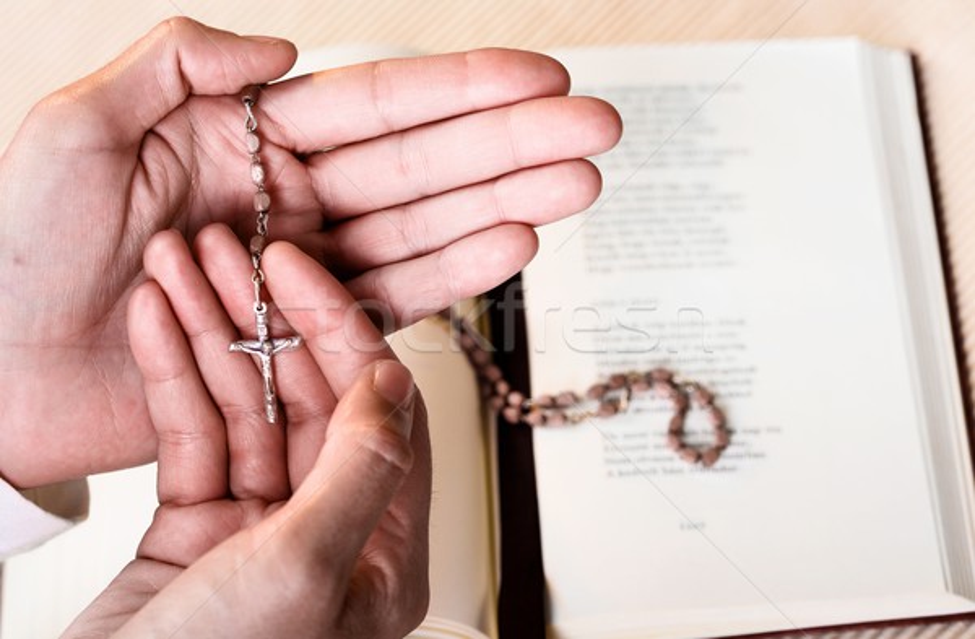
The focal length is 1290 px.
[INFO] distance from camera to the silver crucifix (centimetres): 33
[INFO] direct distance the silver crucifix at (265, 356)–pixel (95, 246) (centimetres): 5
[INFO] pixel (914, 345)–pixel (857, 384) distance (centimetres): 2
[INFO] camera range to pixel (95, 246) (centimetres): 33
[INFO] distance camera to pixel (857, 384) (centimetres): 39
[INFO] distance from camera to pixel (914, 345) (centimetres): 39
